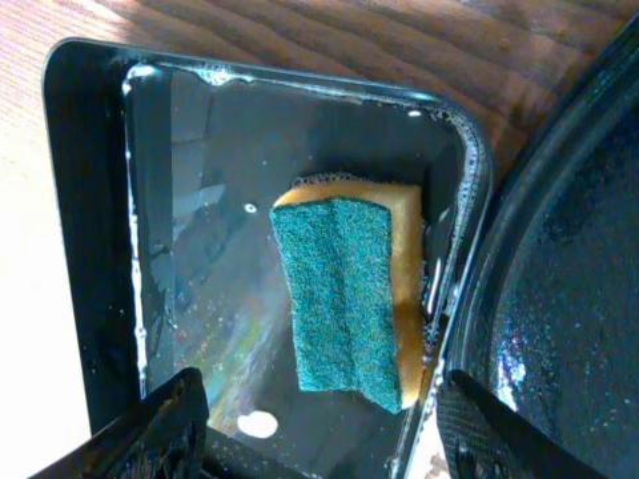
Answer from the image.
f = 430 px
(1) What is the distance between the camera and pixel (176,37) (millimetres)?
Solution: It's roughly 199 mm from the lens.
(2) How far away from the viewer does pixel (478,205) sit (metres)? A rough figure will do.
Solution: Roughly 0.16 m from the viewpoint.
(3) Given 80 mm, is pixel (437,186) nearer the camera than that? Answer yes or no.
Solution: No
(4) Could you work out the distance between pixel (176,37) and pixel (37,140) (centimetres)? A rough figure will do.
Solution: I get 13 cm.
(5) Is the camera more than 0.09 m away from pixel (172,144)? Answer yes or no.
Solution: Yes
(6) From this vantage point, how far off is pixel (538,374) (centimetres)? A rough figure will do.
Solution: About 17 cm from the camera.
